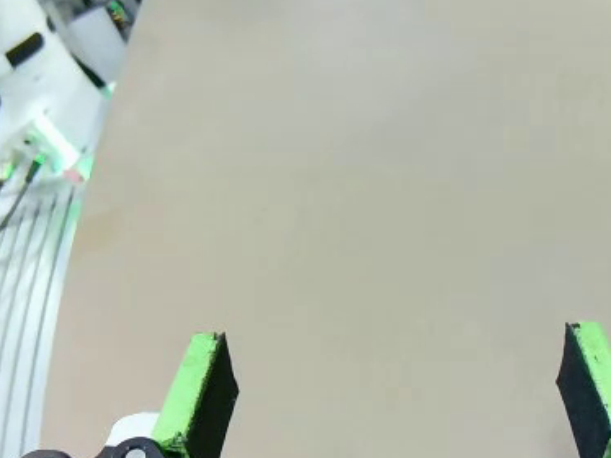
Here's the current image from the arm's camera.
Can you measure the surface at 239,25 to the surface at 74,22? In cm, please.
183.5

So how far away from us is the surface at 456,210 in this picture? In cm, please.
32.2

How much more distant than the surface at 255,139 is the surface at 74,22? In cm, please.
166.4

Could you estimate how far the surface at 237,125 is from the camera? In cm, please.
45.5

